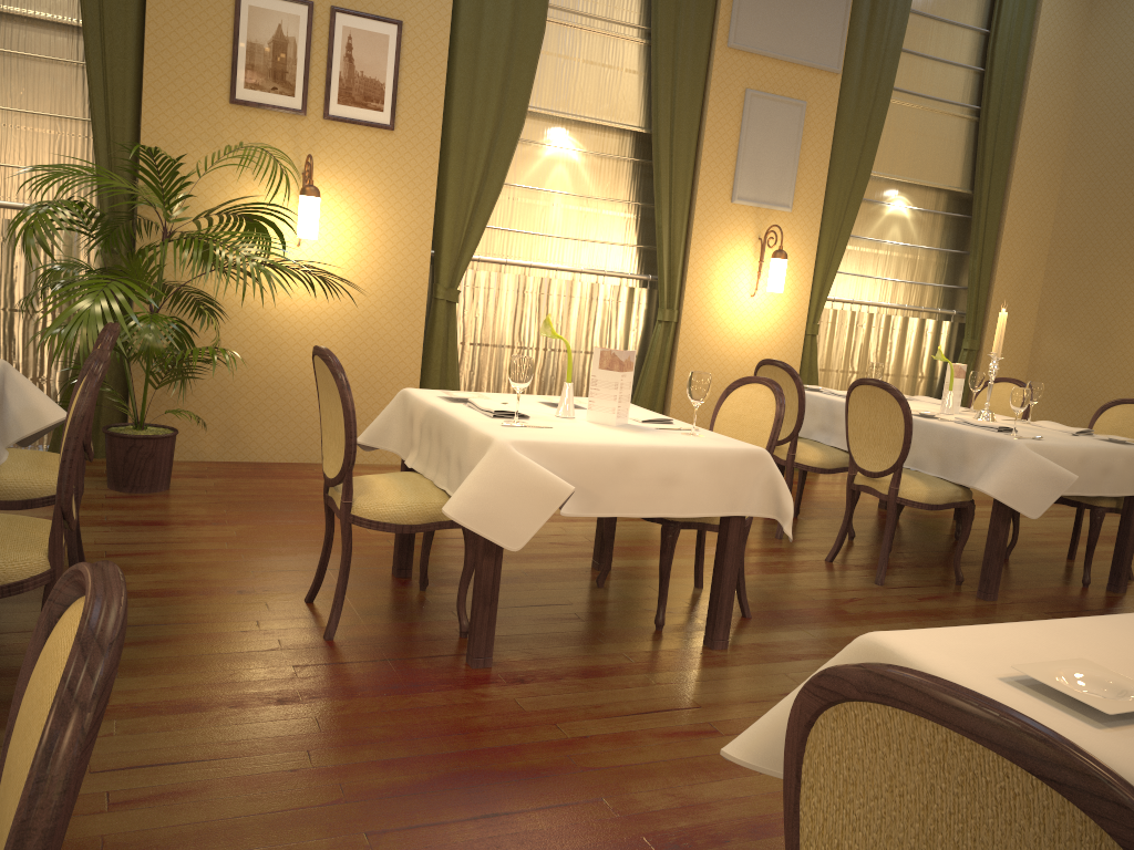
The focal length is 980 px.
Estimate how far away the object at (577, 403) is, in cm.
394.9
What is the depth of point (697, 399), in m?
3.471
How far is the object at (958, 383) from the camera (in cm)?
546.2
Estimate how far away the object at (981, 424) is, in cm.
487.5
